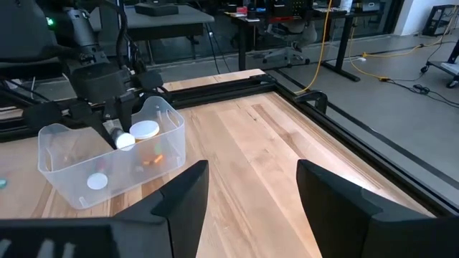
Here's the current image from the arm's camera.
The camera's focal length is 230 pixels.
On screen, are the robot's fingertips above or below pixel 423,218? Above
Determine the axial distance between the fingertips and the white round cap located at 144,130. 0.244 m
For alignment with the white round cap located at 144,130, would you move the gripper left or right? Left
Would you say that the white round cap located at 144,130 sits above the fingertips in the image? Yes
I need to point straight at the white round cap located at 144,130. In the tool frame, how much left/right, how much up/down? 0.152 m to the left / 0.074 m down
